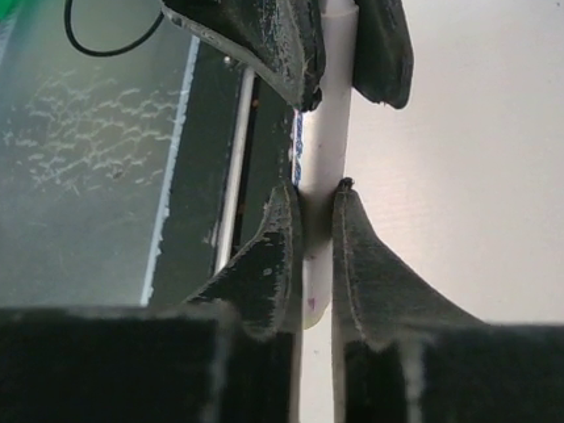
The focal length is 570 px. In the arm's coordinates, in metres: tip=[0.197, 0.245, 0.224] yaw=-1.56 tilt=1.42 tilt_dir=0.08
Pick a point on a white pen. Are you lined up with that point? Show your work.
White pen: pixel (324, 122)
Spot straight below the gripper: (497, 332)
Offset right in the picture ≈ 0.016 m (as if seen from straight overhead; perspective puts the point's pixel left of the landing spot)
Offset up in the picture ≈ 0.003 m
Picture right, in the arm's axes = (cos(yaw), sin(yaw)) = (cos(-1.56), sin(-1.56)) = (0.011, -1.000)
Picture up, in the arm's axes = (-sin(yaw), cos(yaw)) = (1.000, 0.011)
Move = offset right · picture right + offset up · picture up = 0.016 · (0.011, -1.000) + 0.003 · (1.000, 0.011) = (0.003, -0.016) m
Goal = tip + move = (0.197, 0.245) + (0.003, -0.016) = (0.200, 0.229) m
Length of the move = √(0.003² + (-0.016)²) = 0.016 m
Lined up (within 0.02 m)? 0.016 < 0.02, so yes
